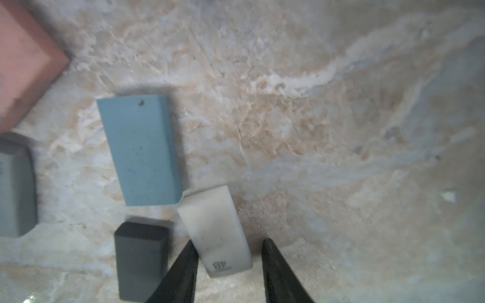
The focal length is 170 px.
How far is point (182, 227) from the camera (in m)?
0.09
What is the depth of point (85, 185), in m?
0.09
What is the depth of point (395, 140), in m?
0.08
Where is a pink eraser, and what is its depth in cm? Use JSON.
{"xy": [34, 60], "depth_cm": 6.0}
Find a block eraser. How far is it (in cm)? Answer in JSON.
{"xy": [135, 118], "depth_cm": 6.5}
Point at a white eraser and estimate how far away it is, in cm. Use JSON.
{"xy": [208, 213], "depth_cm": 8.0}
